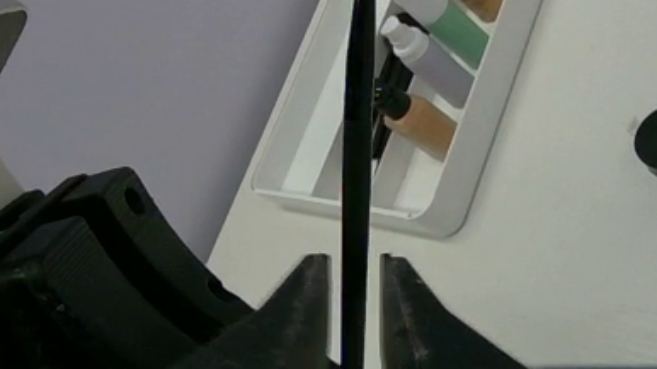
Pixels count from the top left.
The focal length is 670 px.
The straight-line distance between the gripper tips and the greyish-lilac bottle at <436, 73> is 41.7 cm.
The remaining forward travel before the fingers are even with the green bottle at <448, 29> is 36.6 cm.
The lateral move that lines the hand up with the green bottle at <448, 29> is 7.5 cm to the right.
